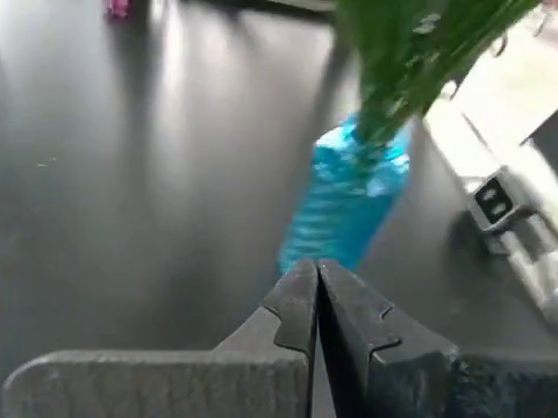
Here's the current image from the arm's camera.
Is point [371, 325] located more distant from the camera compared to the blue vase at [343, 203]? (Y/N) N
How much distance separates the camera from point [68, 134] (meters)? Estimated at 0.325 m.
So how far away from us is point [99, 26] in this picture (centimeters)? It's 44.7 cm away.
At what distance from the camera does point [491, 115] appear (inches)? Around 94.2 in.
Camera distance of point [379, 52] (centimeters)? Point [379, 52] sits about 14.2 cm away.
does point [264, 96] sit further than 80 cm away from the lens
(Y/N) N
